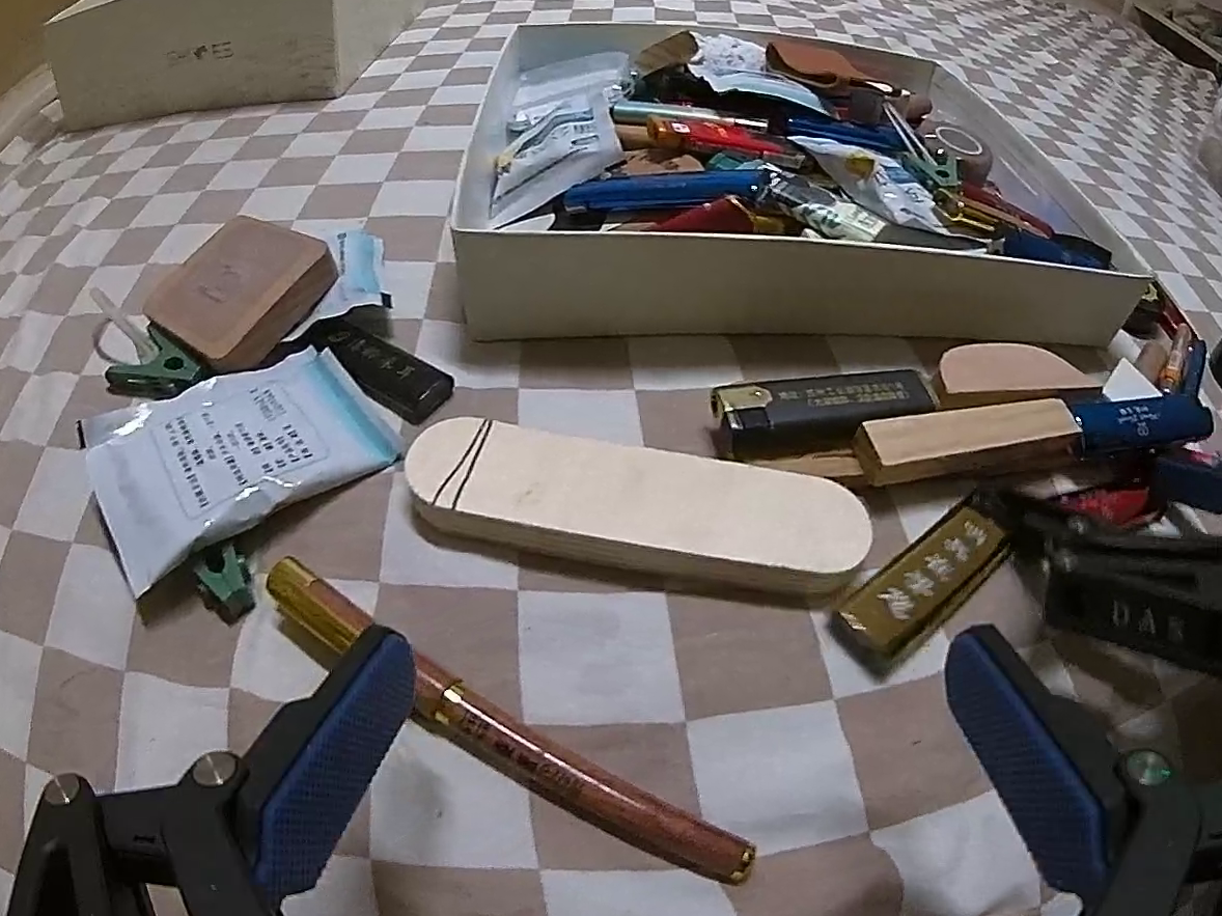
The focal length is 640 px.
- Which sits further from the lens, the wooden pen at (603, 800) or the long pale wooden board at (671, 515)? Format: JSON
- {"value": "long pale wooden board"}
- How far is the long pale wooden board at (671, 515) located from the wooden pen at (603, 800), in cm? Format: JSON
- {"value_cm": 8}
